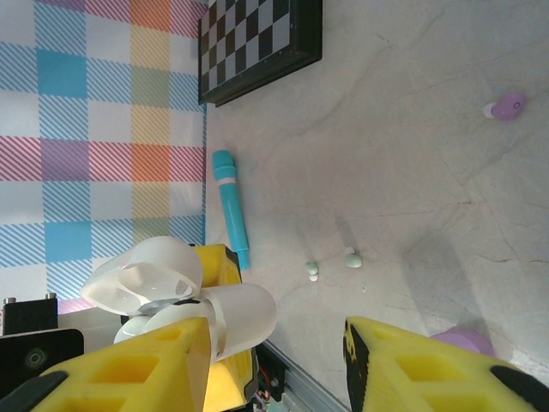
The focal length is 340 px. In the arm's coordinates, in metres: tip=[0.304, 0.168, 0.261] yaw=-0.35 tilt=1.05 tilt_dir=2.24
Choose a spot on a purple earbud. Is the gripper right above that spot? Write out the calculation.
Purple earbud: at (509, 106)
Going straight down, the gripper lands: right of the image
Offset right in the image ~ -0.033 m
Offset up in the image ~ 0.111 m
Image right, in the arm's axes = (cos(yaw), sin(yaw)) = (cos(-0.35), sin(-0.35)) = (0.939, -0.343)
Image up, in the arm's axes = (-sin(yaw), cos(yaw)) = (0.343, 0.939)
Move = offset right * image right + offset up * image up = -0.033 * (0.939, -0.343) + 0.111 * (0.343, 0.939) = (0.007, 0.116) m
Target = tip + move = (0.304, 0.168) + (0.007, 0.116) = (0.311, 0.284) m
Distance to move = sqrt(0.007**2 + 0.116**2) = 0.116 m
Lined up (within 0.02 m)? 0.116 >= 0.02, so no
